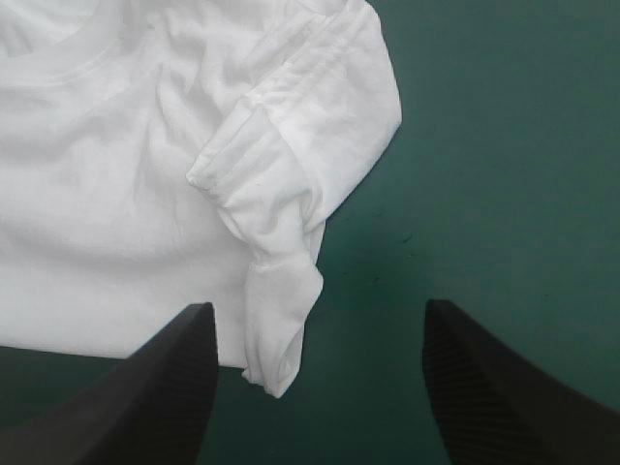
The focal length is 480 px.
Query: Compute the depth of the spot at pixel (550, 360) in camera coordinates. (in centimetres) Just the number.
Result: 28.7
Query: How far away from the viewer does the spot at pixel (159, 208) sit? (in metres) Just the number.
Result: 0.310
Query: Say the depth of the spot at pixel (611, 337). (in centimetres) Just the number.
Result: 28.5
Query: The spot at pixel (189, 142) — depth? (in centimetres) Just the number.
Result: 31.1
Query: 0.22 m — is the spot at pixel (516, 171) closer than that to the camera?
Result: Nope
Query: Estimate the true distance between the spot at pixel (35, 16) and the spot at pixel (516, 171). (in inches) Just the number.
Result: 13.1
